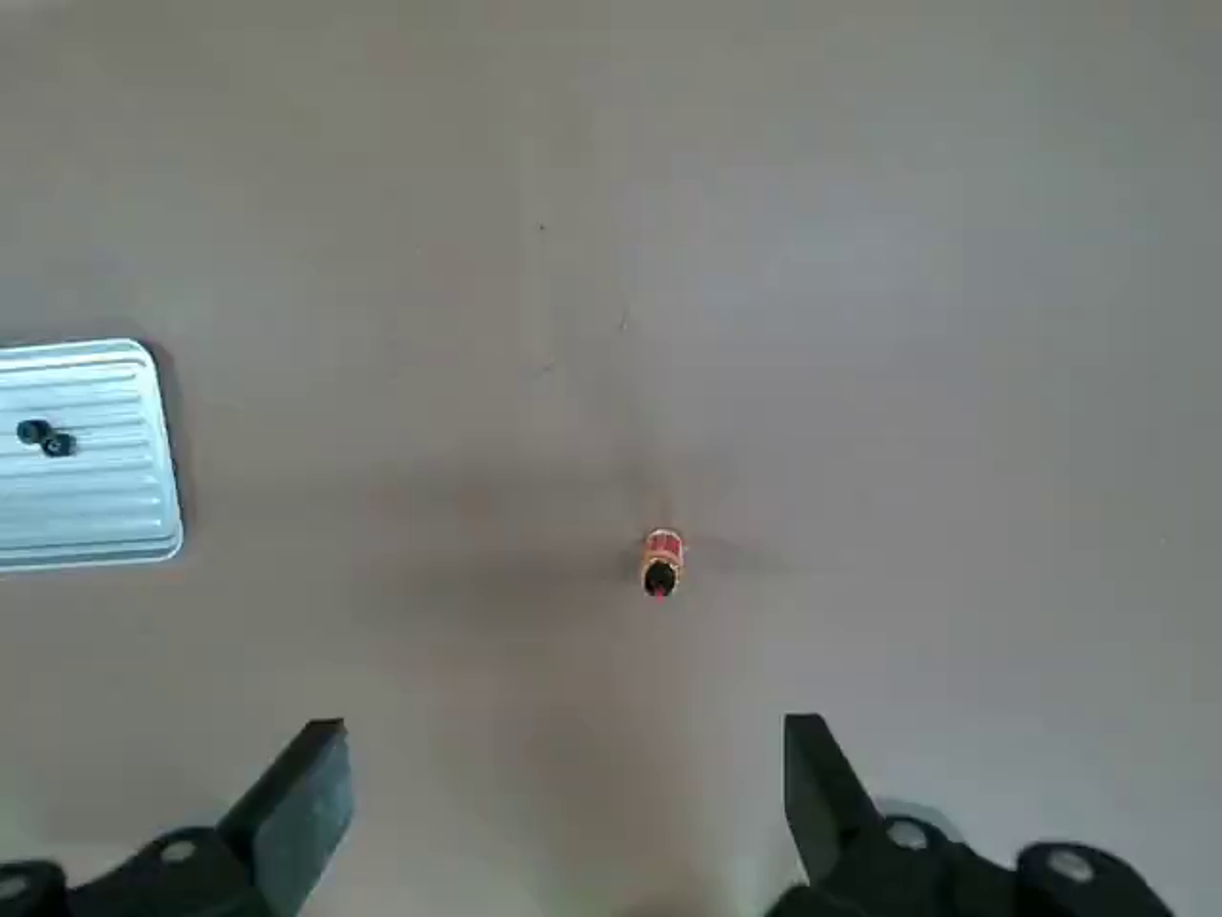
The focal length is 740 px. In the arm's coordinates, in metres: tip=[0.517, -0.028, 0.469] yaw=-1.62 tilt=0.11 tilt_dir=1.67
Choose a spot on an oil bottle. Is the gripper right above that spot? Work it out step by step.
Oil bottle: at (659, 562)
Going straight down, the gripper lands at: (665, 453)
Offset right in the picture ~ -0.001 m
Offset up in the picture ~ -0.076 m
Picture right, in the arm's axes = (cos(yaw), sin(yaw)) = (cos(-1.62), sin(-1.62)) = (-0.049, -0.999)
Picture up, in the arm's axes = (-sin(yaw), cos(yaw)) = (0.999, -0.049)
Move = offset right * picture right + offset up * picture up = -0.001 * (-0.049, -0.999) + (-0.076) * (0.999, -0.049) = (-0.076, 0.005) m
New position = tip + move = (0.517, -0.028) + (-0.076, 0.005) = (0.441, -0.023) m
Distance to move = sqrt((-0.076)**2 + 0.005**2) = 0.076 m
Lined up (within 0.02 m)? 0.076 >= 0.02, so no
